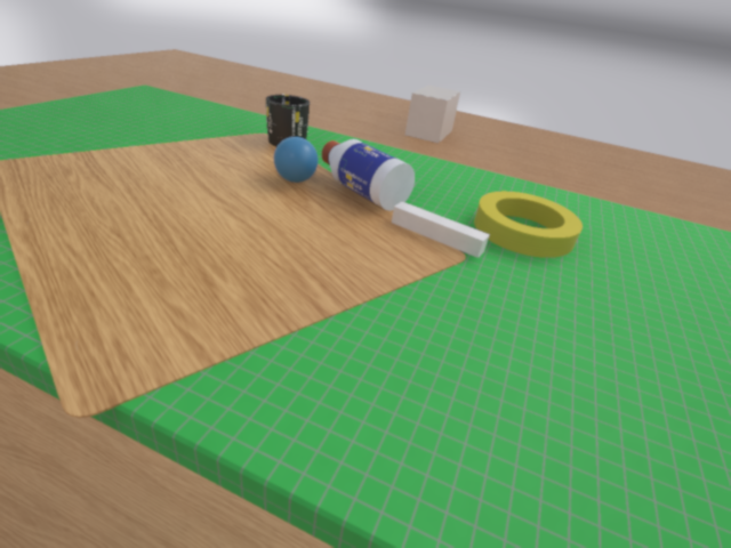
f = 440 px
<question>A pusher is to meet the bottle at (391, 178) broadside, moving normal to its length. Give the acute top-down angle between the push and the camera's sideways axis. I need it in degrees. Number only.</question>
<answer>46</answer>
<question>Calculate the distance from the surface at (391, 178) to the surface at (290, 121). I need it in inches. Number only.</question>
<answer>8.6</answer>
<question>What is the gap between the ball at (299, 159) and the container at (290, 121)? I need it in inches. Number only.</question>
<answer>3.4</answer>
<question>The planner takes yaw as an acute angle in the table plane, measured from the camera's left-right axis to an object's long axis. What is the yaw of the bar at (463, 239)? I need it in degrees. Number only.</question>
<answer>34</answer>
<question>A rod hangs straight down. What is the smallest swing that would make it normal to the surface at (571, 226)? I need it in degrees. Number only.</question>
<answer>0</answer>
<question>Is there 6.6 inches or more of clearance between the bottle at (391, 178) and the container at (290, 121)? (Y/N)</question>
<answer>N</answer>
